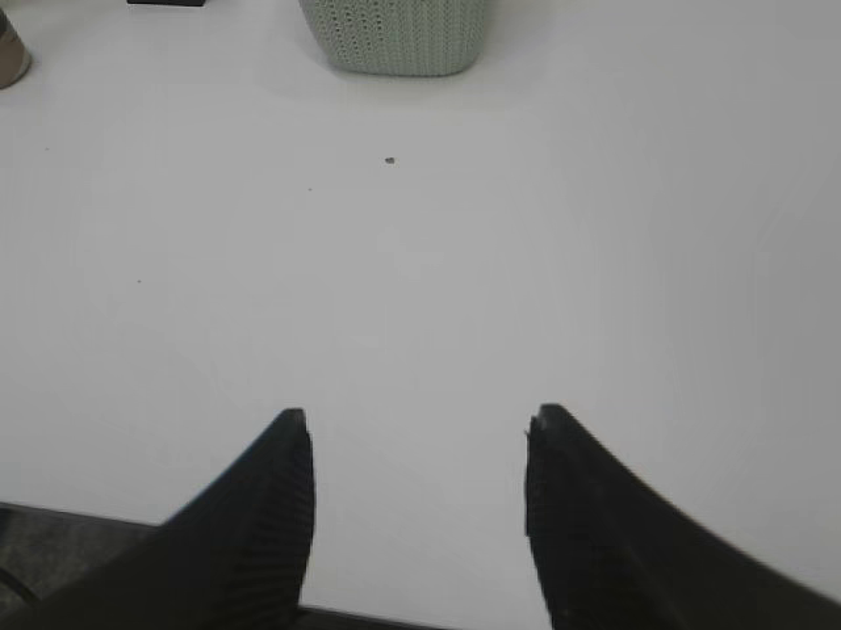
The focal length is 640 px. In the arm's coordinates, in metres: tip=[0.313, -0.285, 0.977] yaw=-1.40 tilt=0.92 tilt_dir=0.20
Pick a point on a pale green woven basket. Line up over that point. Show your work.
Pale green woven basket: pixel (408, 38)
Going straight down, the gripper lands at: (427, 554)
Gap right in the picture ≈ -0.007 m
Gap up in the picture ≈ 0.339 m
Picture right, in the arm's axes = (cos(yaw), sin(yaw)) = (cos(-1.40), sin(-1.40)) = (0.170, -0.985)
Picture up, in the arm's axes = (-sin(yaw), cos(yaw)) = (0.985, 0.170)
Move = gap right × picture right + gap up × picture up = -0.007 × (0.170, -0.985) + 0.339 × (0.985, 0.170) = (0.333, 0.065) m
Target = tip + move = (0.313, -0.285) + (0.333, 0.065) = (0.646, -0.220) m
Length of the move = √(0.333² + 0.065²) = 0.339 m
Lined up before the move (within 0.02 m)? 0.339 ≥ 0.02, so no
